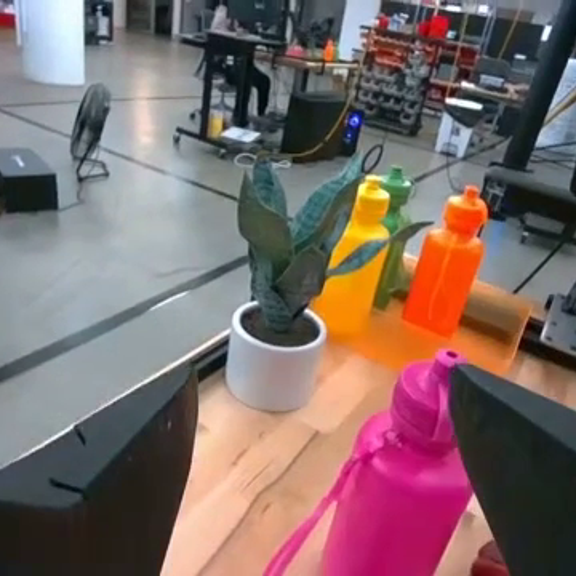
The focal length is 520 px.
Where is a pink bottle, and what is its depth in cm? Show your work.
Pixel: (397, 495)
Edges: (351, 457), (454, 528)
Apparent size = √((454 − 351)² + (528 − 457)²) = 125 px
Physical size ≈ 6.9 cm
Depth = focal length × physical size / apparent size = 520 × 6.9 / 125 = 28.7 cm
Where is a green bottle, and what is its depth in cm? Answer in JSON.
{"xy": [397, 184], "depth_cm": 64.9}
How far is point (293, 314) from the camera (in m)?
0.498
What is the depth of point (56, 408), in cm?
163.5
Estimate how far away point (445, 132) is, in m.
5.718
